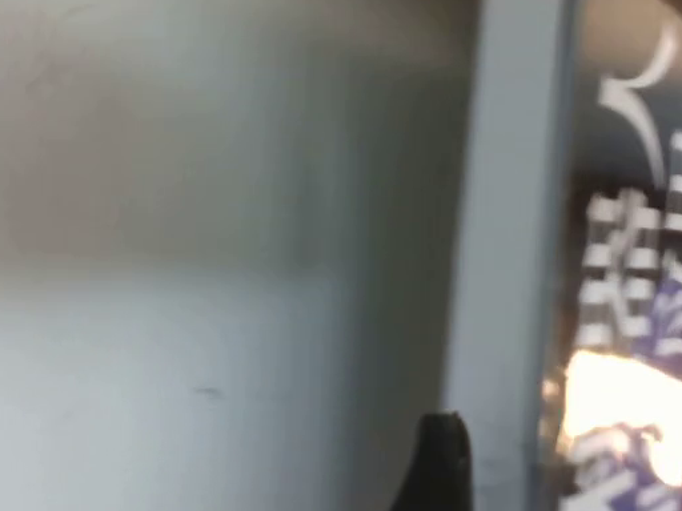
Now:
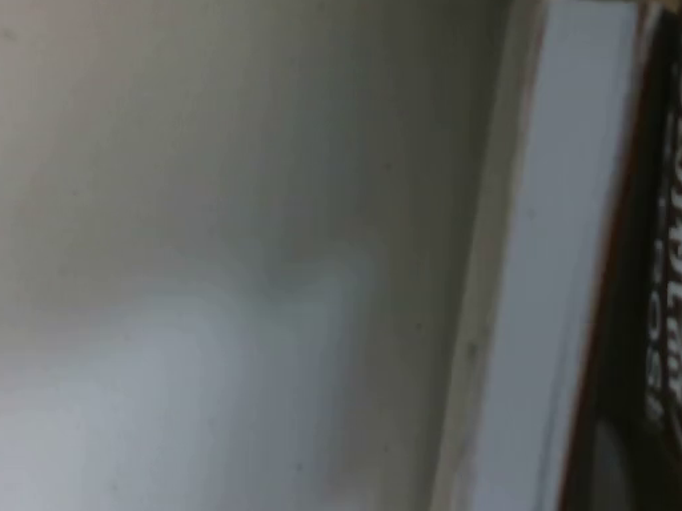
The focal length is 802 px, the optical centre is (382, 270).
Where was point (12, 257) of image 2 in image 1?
[191, 220]
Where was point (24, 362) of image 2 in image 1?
[196, 292]
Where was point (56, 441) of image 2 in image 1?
[215, 351]
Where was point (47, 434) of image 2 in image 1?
[209, 345]
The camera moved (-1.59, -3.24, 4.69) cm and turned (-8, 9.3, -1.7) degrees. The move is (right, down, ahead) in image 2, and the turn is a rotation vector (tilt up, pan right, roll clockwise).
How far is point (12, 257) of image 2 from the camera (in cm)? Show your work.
Match in image 1: (191, 220)
Lens distortion: small
Corrected for the turn = (191, 220) rotated by (8, -9.3, 1.7) degrees = (44, 91)
Shift in y = 91 - 257 = -166 px
Pixels from centre = 91 - 270 = -179 px
Depth = (focal length × move down - pixels from centre × move ahead) / shift = (802 × (-3.24) - (-179) × 4.69) / (-166) = (-2598.48 - (-839.51)) / (-166) = -1758.97 / (-166) = 10.6 cm
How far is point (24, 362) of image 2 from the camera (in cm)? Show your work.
Match in image 1: (196, 292)
Lens distortion: small
Corrected for the turn = (196, 292) rotated by (8, -9.3, 1.7) degrees = (51, 170)
Shift in y = 170 - 362 = -192 px
Pixels from centre = 170 - 270 = -100 px
Depth = (focal length × move down - pixels from centre × move ahead) / shift = (802 × (-3.24) - (-100) × 4.69) / (-192) = (-2598.48 - (-469)) / (-192) = -2129.48 / (-192) = 11.1 cm
